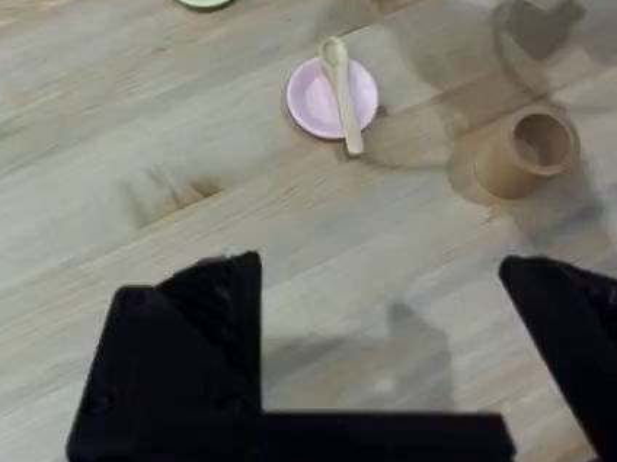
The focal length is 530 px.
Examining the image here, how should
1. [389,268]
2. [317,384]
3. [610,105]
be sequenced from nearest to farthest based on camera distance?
1. [317,384]
2. [389,268]
3. [610,105]

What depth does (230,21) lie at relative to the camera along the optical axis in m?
0.484

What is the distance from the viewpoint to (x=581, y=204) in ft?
1.559

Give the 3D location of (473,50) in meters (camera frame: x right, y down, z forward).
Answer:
(0.151, -0.167, 0.503)

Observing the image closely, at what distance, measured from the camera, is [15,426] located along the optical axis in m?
0.380

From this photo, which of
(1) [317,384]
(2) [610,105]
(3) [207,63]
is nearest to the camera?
(1) [317,384]

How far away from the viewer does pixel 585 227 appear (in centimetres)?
47.0

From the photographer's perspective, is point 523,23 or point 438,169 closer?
point 438,169

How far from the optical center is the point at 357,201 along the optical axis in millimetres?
454

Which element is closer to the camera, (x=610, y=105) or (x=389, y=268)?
(x=389, y=268)

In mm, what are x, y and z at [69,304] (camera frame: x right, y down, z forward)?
(-190, 58, 406)

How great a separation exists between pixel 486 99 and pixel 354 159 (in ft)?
0.444

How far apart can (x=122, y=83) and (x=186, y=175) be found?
104 millimetres

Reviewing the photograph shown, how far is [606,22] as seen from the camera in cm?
52.5

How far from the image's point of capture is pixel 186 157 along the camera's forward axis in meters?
0.448

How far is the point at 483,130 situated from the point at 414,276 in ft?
0.490

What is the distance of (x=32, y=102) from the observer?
445mm

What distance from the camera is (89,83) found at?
1.492 ft

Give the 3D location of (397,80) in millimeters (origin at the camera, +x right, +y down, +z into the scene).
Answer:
(80, -136, 487)

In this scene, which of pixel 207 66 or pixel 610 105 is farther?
pixel 610 105

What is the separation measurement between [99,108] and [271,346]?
0.830 ft

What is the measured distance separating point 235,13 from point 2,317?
0.332m

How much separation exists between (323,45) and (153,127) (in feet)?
0.545
